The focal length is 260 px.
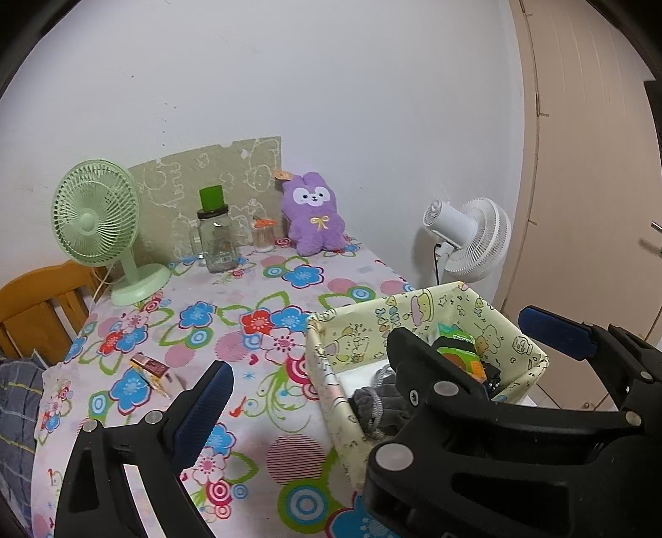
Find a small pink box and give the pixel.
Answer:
[152, 369]

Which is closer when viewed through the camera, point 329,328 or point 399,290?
point 329,328

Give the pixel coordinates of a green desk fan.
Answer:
[100,232]

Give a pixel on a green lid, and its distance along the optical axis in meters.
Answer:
(212, 198), 0.483 meters

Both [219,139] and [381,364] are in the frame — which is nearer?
[381,364]

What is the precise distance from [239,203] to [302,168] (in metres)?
0.19

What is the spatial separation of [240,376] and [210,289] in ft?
0.81

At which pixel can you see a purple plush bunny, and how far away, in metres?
[314, 214], 0.586 metres

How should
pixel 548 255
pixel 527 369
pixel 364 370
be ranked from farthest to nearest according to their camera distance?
pixel 548 255
pixel 364 370
pixel 527 369

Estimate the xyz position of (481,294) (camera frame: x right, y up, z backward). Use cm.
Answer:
(76.5, -11.3, -115.1)

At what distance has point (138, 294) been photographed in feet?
1.46

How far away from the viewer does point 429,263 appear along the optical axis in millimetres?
964

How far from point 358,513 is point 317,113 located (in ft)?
2.52

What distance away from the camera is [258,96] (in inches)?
20.65

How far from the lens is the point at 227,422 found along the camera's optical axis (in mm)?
230

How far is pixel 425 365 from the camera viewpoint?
0.250 ft

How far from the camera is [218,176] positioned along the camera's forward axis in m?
0.58

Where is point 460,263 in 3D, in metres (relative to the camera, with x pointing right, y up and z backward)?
(0.390, 0.022, -0.717)

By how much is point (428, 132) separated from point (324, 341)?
777mm

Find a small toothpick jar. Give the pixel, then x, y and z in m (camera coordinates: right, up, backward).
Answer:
[262,234], at (-0.163, 0.085, -0.605)

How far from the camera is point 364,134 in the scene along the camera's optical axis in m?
0.67

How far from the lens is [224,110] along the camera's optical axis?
512 millimetres
